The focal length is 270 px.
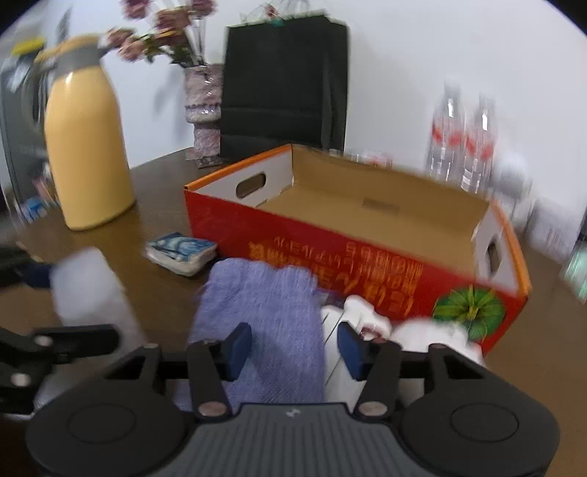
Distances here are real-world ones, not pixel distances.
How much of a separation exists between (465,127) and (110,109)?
57.3cm

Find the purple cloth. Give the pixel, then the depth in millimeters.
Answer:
(264,312), 162 millimeters

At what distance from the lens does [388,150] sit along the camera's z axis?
50.5cm

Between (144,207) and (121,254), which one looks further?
(144,207)

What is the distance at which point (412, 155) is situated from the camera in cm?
48.3

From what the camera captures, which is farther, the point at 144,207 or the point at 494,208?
the point at 144,207

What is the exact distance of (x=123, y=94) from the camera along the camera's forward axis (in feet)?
2.721

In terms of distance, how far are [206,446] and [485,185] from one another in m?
0.526

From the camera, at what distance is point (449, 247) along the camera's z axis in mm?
314

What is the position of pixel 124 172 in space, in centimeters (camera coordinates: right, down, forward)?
(-28.2, -15.2, 36.9)

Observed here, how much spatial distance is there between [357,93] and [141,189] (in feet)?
1.555

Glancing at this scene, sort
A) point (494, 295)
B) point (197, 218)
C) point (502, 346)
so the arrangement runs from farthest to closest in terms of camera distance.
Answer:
point (197, 218)
point (502, 346)
point (494, 295)

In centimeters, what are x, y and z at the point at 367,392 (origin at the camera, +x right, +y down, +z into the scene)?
(1.9, 3.3, 6.4)

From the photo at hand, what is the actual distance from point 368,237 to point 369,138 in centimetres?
30.6

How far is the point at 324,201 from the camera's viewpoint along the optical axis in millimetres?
399

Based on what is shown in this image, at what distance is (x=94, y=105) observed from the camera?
261mm

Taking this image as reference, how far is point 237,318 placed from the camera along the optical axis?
0.523 ft

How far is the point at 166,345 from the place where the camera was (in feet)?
0.629
